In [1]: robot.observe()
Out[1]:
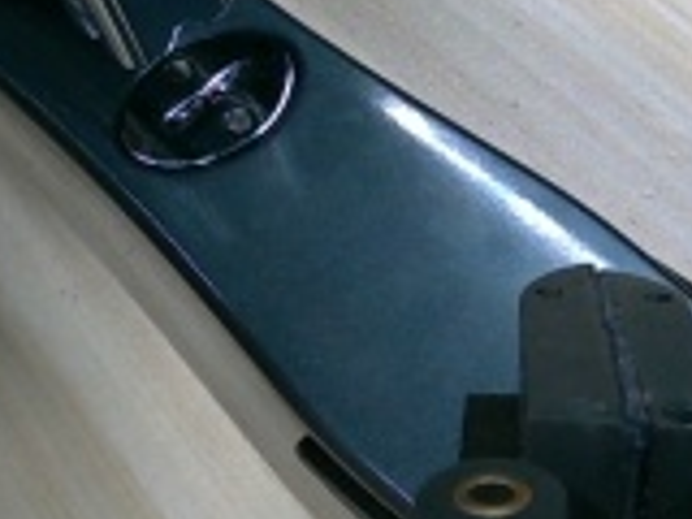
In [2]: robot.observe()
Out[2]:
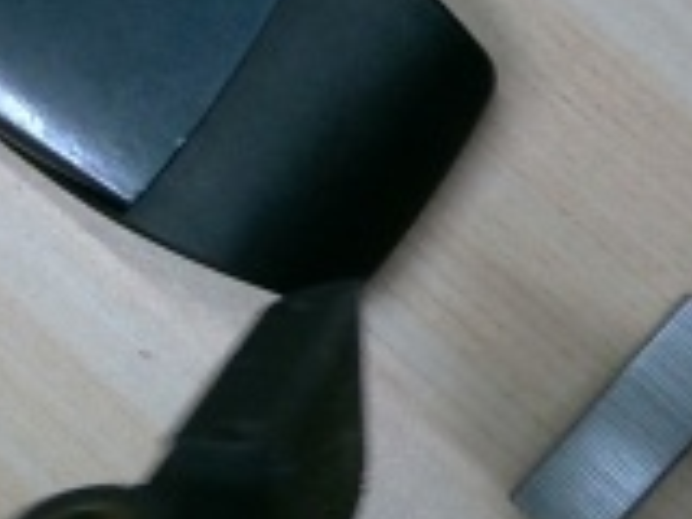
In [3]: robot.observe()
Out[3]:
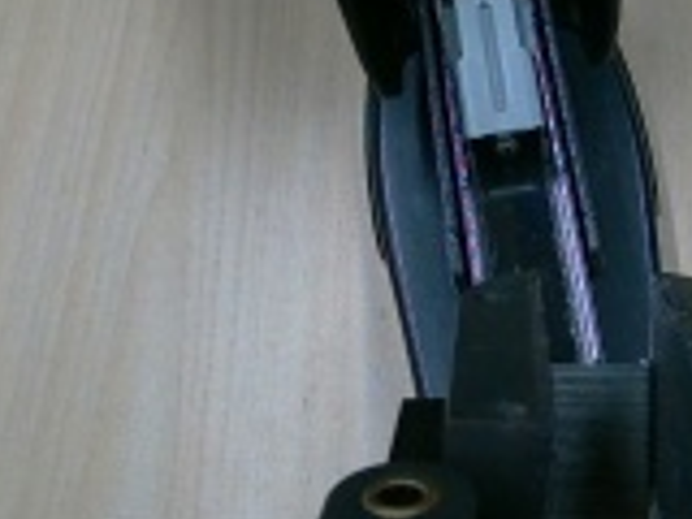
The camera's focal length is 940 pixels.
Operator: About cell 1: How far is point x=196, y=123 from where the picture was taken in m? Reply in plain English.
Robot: Depth: 0.141 m.
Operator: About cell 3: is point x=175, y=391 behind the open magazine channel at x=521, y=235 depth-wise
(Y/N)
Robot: Y
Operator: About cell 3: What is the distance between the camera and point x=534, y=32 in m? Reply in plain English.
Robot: Its depth is about 0.150 m.
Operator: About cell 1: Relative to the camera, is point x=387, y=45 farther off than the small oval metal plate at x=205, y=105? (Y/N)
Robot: Y
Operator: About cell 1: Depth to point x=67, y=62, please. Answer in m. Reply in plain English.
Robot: About 0.150 m from the camera.
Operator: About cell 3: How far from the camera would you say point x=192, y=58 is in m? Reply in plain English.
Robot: Roughly 0.220 m from the viewpoint.
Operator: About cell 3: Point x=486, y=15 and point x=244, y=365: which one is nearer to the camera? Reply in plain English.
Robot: Point x=486, y=15.
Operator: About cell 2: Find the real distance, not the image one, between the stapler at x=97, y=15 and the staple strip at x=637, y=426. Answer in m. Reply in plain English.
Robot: Best guess: 0.085 m.
